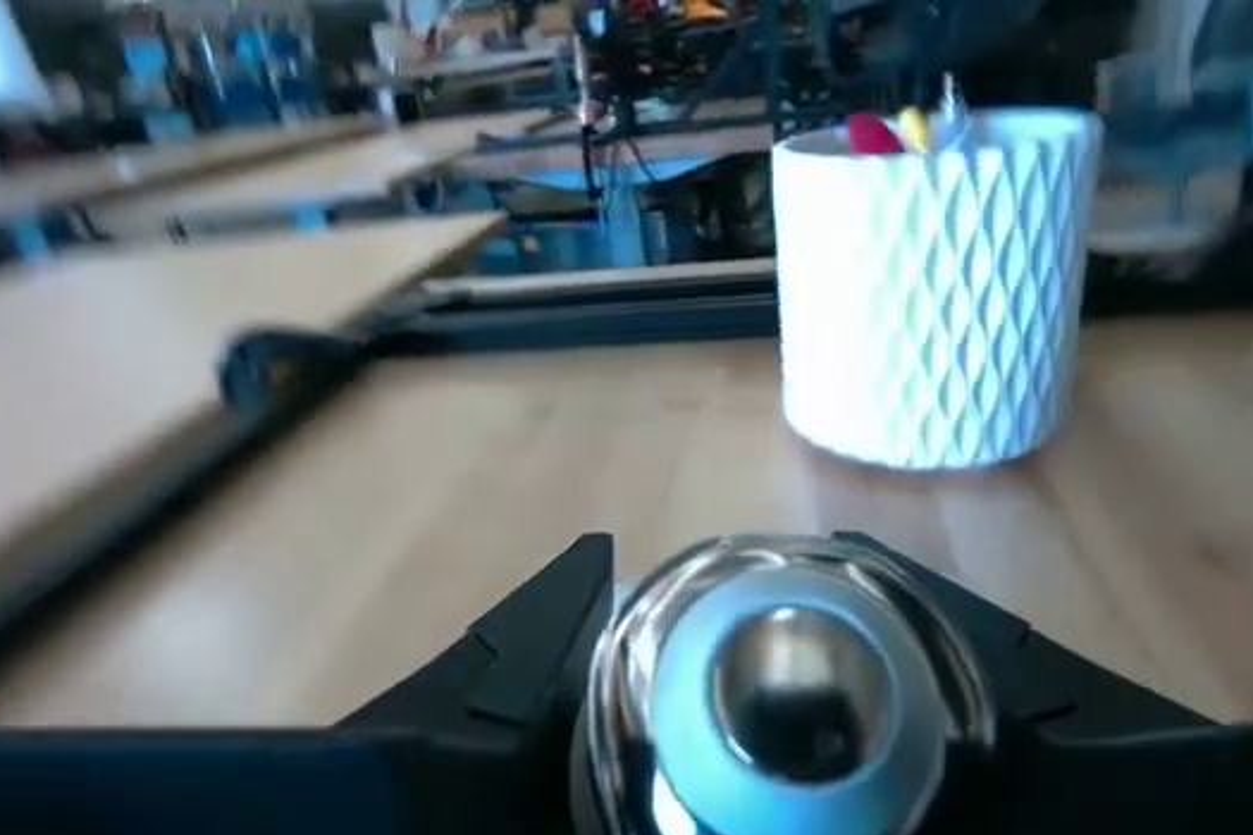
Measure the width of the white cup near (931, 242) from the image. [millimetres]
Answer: 109mm
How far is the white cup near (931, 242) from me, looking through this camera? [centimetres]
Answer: 26.6cm
